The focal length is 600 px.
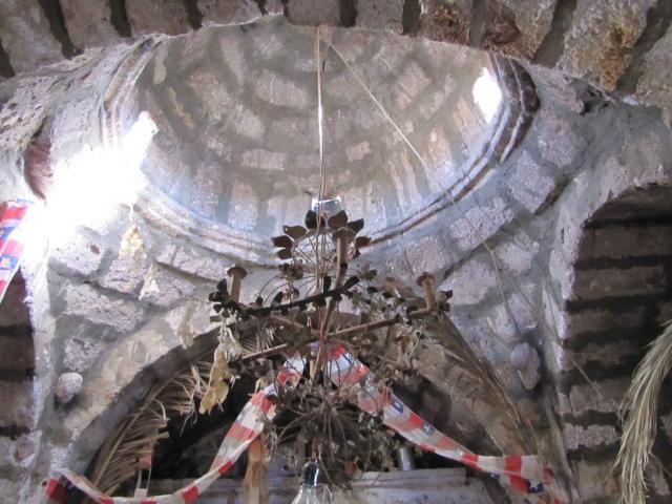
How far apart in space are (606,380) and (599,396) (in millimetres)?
77

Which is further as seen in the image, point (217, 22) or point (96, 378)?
point (96, 378)

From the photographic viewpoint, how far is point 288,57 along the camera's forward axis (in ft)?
13.7

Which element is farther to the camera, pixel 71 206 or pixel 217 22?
pixel 71 206

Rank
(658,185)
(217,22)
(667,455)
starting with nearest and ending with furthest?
1. (217,22)
2. (658,185)
3. (667,455)

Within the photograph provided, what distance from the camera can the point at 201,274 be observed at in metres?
3.47

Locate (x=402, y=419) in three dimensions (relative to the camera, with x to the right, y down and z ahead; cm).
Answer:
(33, 84, 299)

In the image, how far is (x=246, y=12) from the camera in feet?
5.53

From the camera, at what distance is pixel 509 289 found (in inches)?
119

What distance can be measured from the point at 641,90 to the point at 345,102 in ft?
8.82

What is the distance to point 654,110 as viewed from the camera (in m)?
2.08

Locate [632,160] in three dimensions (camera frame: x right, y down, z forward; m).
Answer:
(1.07, -0.33, 2.16)

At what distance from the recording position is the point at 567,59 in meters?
1.75

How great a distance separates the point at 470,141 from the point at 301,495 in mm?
2134

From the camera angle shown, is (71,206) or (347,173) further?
(347,173)

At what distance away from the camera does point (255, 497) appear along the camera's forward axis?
302 cm

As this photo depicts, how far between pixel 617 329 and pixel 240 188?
2468 millimetres

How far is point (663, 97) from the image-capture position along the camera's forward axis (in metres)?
1.72

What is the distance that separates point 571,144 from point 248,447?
217cm

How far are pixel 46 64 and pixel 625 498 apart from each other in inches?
94.3

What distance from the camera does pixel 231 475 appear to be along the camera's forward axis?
138 inches

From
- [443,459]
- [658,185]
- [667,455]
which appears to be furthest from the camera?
[443,459]

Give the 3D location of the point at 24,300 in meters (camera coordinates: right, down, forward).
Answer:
(-1.40, 0.22, 2.67)
